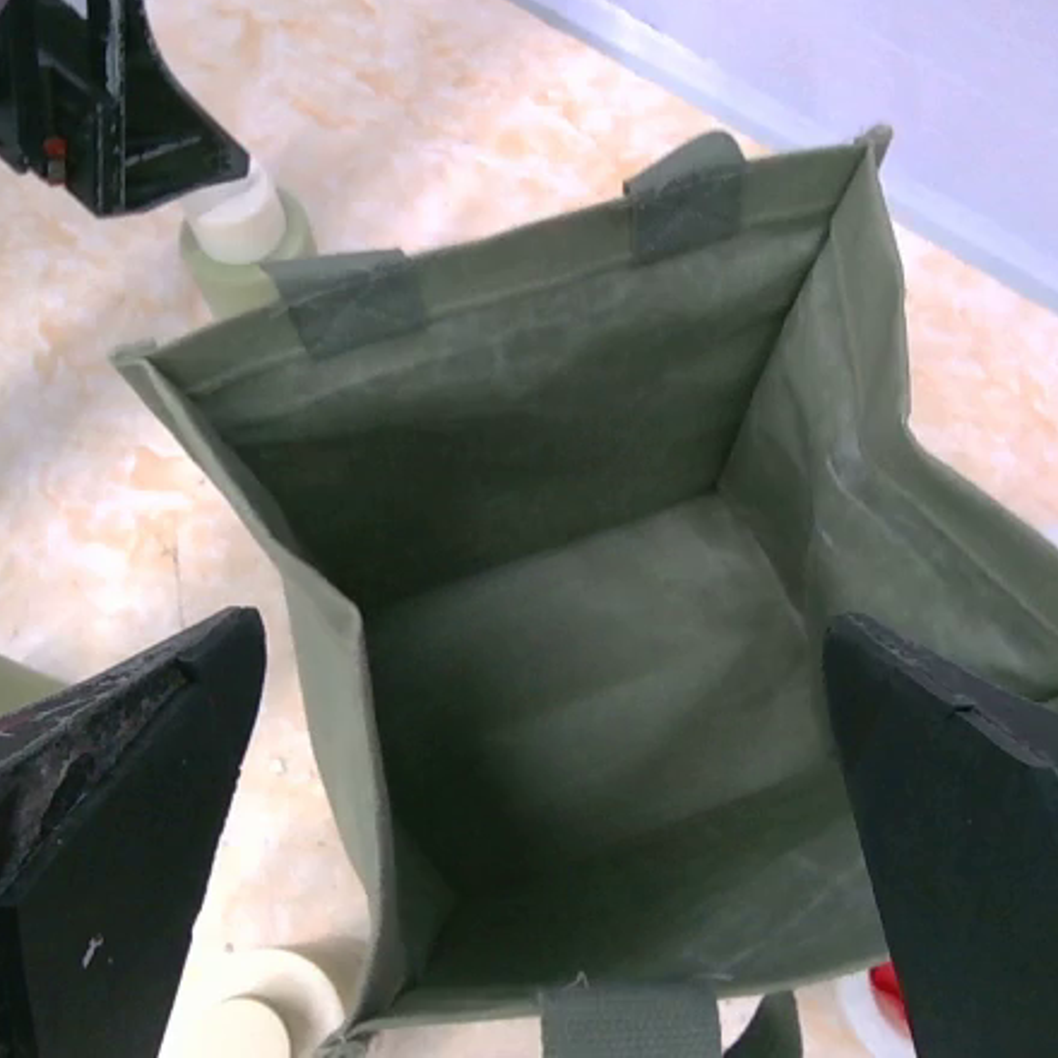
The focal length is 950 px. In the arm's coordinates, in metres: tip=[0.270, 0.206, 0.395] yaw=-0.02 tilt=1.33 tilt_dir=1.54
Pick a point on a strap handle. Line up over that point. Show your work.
Strap handle: at (585, 1020)
Going straight down, the gripper lands at: (534, 846)
Error right in the picture ~ 0.011 m
Error up in the picture ~ -0.062 m
Picture right, in the arm's axes = (cos(yaw), sin(yaw)) = (cos(-0.02), sin(-0.02)) = (1.000, -0.020)
Picture up, in the arm's axes = (-sin(yaw), cos(yaw)) = (0.020, 1.000)
Move = error right * picture right + error up * picture up = 0.011 * (1.000, -0.020) + (-0.062) * (0.020, 1.000) = (0.010, -0.062) m
New position = tip + move = (0.270, 0.206) + (0.010, -0.062) = (0.280, 0.144) m
Distance to move = sqrt(0.010**2 + (-0.062)**2) = 0.063 m
Lined up to begin with (within 0.02 m)? 0.063 >= 0.02, so no
